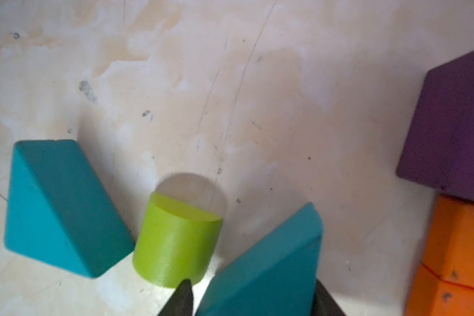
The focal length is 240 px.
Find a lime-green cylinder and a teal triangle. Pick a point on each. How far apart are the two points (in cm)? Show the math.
Lime-green cylinder: pixel (181, 229), depth ≈ 9.9 cm
Teal triangle: pixel (65, 227), depth ≈ 9.1 cm
Offset across the image ≈ 4.2 cm
Depth offset = 9.9 - 9.1 = 0.8 cm
Total distance = √(offset across the image² + depth offset²) = √(4.2² + 0.8²) = 4.3 cm
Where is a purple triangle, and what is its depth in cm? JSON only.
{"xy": [472, 153], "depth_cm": 7.4}
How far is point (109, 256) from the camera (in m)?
0.100
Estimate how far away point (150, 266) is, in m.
0.100
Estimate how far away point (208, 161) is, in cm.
11.2
